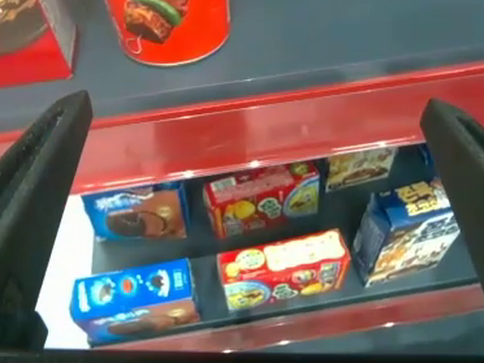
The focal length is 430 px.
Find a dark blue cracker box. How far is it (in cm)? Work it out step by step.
Pixel: (134, 302)
Edge pixels: (72, 314), (192, 292)
Size in the image = √((192 − 72)² + (314 − 292)²) = 122 px
True size ≈ 13.2 cm
Distance = focal length × true size ÷ size in the image = 430 × 13.2 ÷ 122 = 46.5 cm
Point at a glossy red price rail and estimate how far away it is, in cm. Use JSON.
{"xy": [215, 137], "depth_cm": 21.5}
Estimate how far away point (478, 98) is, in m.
0.225
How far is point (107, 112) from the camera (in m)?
0.215
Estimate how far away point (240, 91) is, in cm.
21.8
